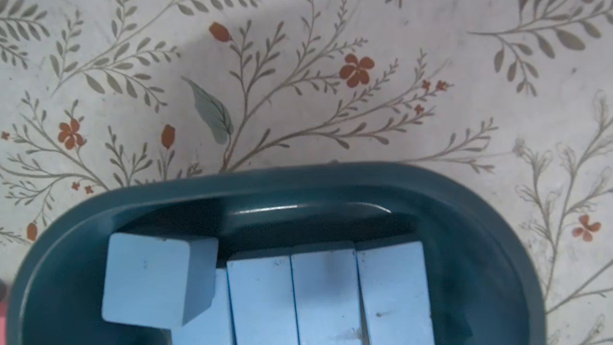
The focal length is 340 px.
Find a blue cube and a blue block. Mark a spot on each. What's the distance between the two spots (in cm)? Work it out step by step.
Blue cube: pixel (161, 273), depth ≈ 12.2 cm
Blue block: pixel (392, 265), depth ≈ 14.6 cm
Difference across the image ≈ 8.9 cm
Depth difference = 14.6 - 12.2 = 2.4 cm
Distance = √(difference across the image² + depth difference²) = √(8.9² + 2.4²) = 9.2 cm
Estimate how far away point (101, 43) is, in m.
0.155
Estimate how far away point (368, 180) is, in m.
0.093
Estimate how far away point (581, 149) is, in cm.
15.3
